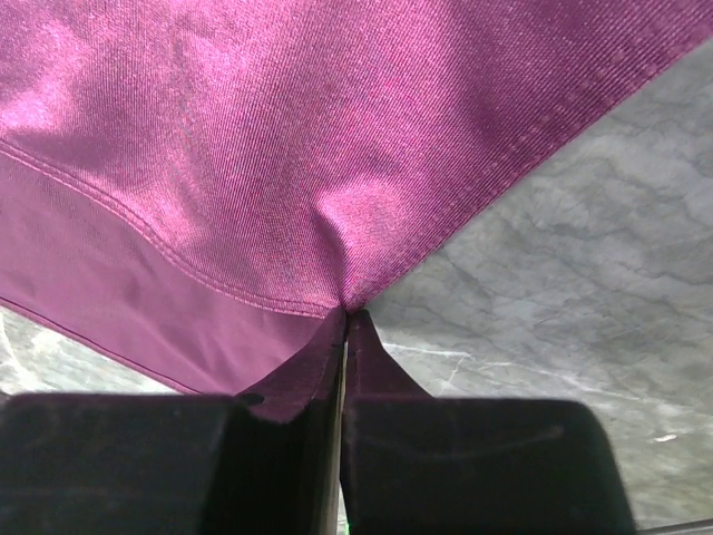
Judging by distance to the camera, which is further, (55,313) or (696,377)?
(55,313)

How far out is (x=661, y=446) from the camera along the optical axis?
16.6 centimetres

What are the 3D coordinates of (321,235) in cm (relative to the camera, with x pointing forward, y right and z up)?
(13.2, -1.3, 0.9)

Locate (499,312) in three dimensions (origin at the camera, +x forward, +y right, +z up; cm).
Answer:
(13.8, 4.2, -1.5)

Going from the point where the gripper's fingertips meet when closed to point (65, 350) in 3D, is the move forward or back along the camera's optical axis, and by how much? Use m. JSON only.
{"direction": "forward", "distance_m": 0.079}

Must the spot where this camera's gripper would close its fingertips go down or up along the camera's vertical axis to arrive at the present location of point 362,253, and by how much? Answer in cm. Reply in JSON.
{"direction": "up", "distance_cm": 2.2}

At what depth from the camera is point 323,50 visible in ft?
0.316

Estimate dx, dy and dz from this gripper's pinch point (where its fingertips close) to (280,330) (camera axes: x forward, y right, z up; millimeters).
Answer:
(19, -27, -7)

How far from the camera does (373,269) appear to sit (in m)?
0.132

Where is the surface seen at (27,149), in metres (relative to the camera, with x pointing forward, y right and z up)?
(0.136, -0.106, 0.036)

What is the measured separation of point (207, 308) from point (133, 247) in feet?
0.114

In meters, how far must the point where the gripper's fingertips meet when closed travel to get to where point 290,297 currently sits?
0.023

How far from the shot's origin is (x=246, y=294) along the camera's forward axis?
6.27 inches

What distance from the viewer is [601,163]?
0.323 feet

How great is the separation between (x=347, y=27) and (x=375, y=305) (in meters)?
0.086

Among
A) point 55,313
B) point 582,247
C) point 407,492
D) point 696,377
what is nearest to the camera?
point 407,492

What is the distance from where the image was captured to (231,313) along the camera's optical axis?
169mm

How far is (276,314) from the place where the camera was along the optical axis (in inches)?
6.40

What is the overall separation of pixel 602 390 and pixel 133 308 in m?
0.184

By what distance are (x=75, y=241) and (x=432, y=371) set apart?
0.143m

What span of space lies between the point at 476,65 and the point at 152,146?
92mm

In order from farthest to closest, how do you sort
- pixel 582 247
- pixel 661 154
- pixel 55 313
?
pixel 55 313
pixel 582 247
pixel 661 154

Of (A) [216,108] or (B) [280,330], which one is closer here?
(A) [216,108]

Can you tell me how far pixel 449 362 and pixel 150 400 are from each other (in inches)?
5.43

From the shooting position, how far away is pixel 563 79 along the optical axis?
0.282 ft

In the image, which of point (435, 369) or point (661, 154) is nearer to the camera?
point (661, 154)

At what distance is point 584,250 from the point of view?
0.115 m
